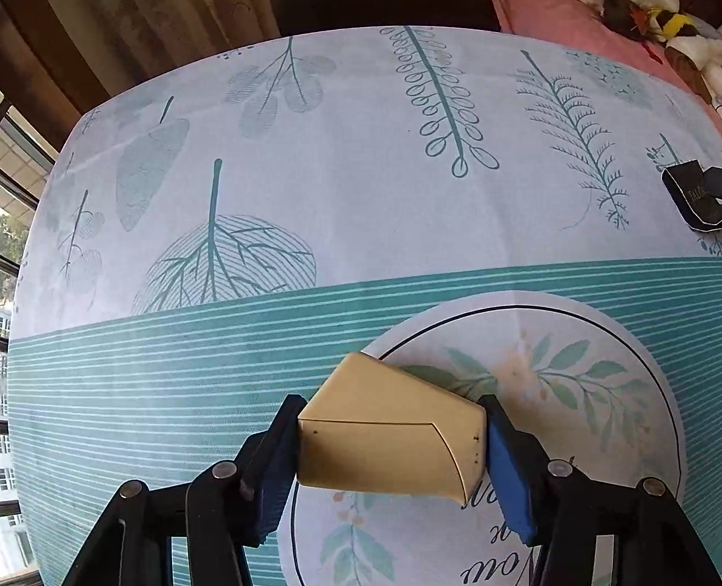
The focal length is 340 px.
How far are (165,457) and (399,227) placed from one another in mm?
148

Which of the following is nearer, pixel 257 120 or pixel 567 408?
pixel 567 408

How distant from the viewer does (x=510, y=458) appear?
7.3cm

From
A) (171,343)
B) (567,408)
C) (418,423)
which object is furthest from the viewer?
(171,343)

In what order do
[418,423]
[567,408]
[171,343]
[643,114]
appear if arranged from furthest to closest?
1. [643,114]
2. [171,343]
3. [567,408]
4. [418,423]

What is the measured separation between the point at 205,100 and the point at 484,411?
0.243 metres

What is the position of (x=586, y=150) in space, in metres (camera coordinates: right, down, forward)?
(0.130, -0.088, 0.156)

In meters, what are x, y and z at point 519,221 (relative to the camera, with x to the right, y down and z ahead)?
(0.073, -0.034, 0.143)

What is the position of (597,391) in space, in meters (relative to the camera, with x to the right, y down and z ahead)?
(0.102, 0.041, 0.117)

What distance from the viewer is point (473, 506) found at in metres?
0.108

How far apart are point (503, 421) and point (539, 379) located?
42 millimetres

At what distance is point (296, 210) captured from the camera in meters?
0.153

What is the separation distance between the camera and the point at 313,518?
111 millimetres

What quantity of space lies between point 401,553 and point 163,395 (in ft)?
0.402

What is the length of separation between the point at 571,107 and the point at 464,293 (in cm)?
16.1

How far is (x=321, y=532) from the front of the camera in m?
0.109

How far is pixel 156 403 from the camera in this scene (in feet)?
0.426

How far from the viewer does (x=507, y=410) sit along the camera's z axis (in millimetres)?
119

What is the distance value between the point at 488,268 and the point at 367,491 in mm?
100

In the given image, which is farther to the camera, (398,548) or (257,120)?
(257,120)

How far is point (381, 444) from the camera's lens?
92 mm

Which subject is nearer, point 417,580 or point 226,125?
point 417,580

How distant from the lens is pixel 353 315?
0.135m
